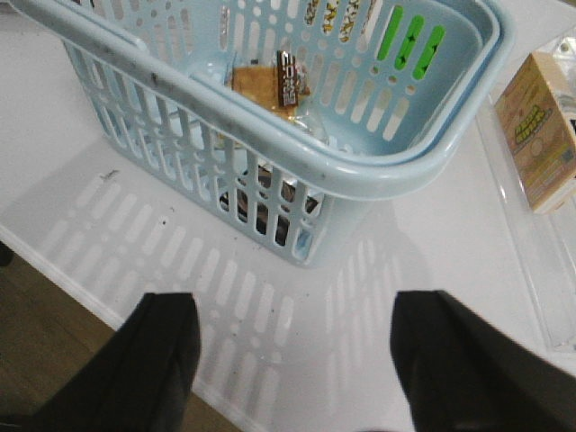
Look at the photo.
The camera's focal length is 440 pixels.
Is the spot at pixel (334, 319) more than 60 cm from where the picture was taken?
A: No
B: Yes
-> A
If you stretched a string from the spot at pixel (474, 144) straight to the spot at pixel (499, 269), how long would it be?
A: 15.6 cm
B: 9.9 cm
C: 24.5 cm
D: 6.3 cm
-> A
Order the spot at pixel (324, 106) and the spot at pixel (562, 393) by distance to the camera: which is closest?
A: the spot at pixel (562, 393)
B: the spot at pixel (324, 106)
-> A
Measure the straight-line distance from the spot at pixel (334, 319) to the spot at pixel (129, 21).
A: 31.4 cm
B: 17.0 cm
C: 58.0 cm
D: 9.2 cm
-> A
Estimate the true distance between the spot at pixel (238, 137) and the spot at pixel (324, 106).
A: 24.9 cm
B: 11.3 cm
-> A
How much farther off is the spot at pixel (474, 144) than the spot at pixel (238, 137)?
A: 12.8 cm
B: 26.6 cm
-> B
